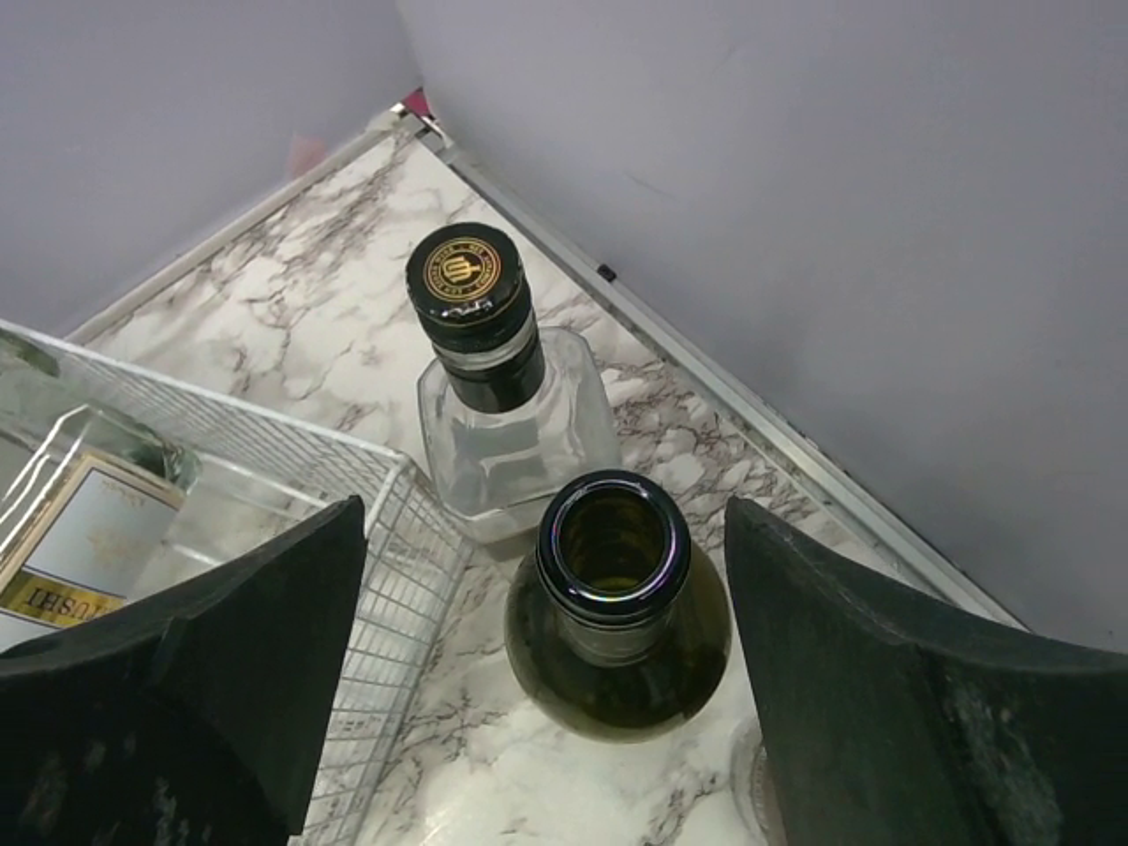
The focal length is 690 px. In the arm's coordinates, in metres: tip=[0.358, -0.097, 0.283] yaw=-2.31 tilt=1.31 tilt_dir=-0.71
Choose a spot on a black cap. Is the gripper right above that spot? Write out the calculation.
Black cap: pixel (467, 288)
Going straight down, the gripper lands at: (609, 663)
Offset right in the image ≈ -0.016 m
Offset up in the image ≈ 0.052 m
Image right, in the arm's axes = (cos(yaw), sin(yaw)) = (cos(-2.31), sin(-2.31)) = (-0.674, -0.739)
Image up, in the arm's axes = (-sin(yaw), cos(yaw)) = (0.739, -0.674)
Move = offset right × image right + offset up × image up = -0.016 × (-0.674, -0.739) + 0.052 × (0.739, -0.674) = (0.049, -0.023) m
New position = tip + move = (0.358, -0.097) + (0.049, -0.023) = (0.407, -0.120) m
Distance to move = √(0.049² + (-0.023)²) = 0.054 m
Lined up (within 0.02 m)? 0.054 ≥ 0.02, so no
